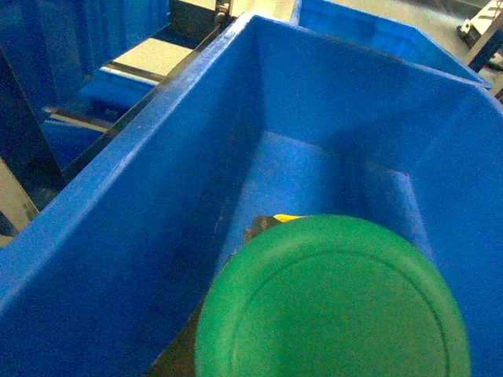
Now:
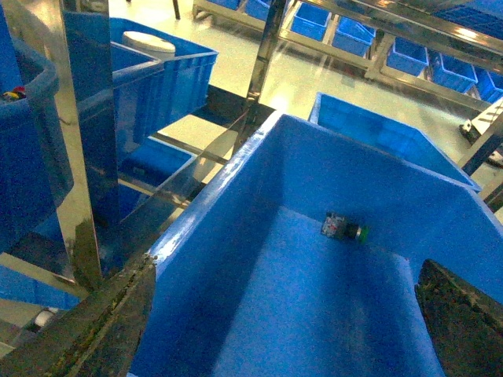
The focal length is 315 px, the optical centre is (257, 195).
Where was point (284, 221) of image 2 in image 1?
[269, 147]
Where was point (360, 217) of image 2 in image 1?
[353, 134]
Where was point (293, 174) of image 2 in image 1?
[274, 91]
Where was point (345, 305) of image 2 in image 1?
hidden
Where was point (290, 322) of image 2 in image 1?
hidden
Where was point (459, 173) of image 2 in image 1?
[465, 71]
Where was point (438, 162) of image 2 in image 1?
[441, 62]
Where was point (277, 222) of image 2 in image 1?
[260, 149]
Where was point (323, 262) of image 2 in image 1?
[315, 187]
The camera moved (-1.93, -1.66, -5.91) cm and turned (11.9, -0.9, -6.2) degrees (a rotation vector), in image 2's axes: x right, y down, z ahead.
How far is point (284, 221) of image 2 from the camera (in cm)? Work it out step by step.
Match in image 1: (269, 147)
Lens distortion: small
With the camera's turn undone = (269, 147) rotated by (-11.9, 0.9, 6.2) degrees = (275, 215)
Disparity in x = 275 - 284 = -9 px, too small to triangulate
Depth ~ 56.4 cm
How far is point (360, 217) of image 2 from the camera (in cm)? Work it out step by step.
Match in image 1: (353, 134)
Lens distortion: small
With the camera's turn undone = (353, 134) rotated by (-11.9, 0.9, 6.2) degrees = (359, 211)
Disparity in y = 211 - 217 = -6 px, too small to triangulate
Depth ~ 57.9 cm
